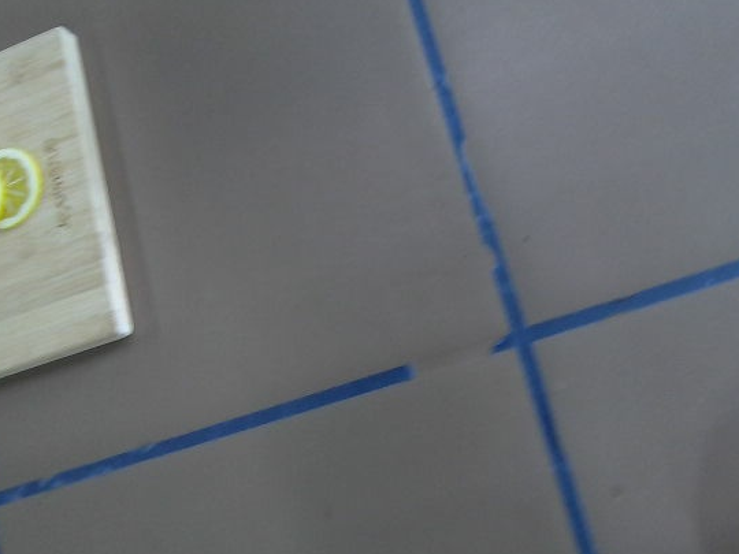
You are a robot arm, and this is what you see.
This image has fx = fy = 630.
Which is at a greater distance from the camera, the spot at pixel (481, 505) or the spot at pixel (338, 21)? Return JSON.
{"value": "spot at pixel (338, 21)"}
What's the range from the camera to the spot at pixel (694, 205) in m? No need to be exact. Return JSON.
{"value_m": 0.38}
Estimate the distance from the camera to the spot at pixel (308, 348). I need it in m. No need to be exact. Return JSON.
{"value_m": 0.42}
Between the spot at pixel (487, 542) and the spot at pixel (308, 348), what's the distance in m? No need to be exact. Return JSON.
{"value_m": 0.16}
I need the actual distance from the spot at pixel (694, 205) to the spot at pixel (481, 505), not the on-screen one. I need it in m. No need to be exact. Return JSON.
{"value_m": 0.22}
